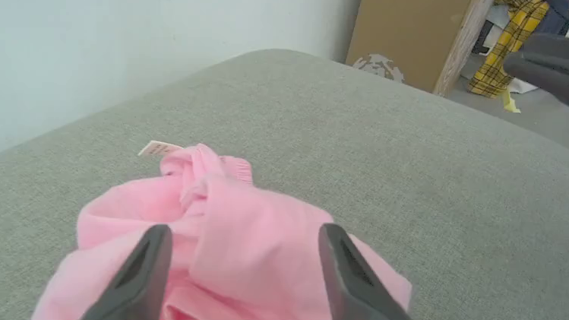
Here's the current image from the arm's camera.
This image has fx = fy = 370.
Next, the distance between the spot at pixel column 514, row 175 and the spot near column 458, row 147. 56 mm
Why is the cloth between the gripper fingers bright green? The cloth between the gripper fingers is pink, not green.
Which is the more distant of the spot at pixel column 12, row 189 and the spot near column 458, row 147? The spot near column 458, row 147
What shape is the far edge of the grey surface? The far edge of the grey surface is curved.
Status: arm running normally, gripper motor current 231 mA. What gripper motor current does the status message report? 231 mA
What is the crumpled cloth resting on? A grey surface
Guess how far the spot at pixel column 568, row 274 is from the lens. 278 mm
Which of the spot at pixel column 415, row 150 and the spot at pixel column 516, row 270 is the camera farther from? The spot at pixel column 415, row 150
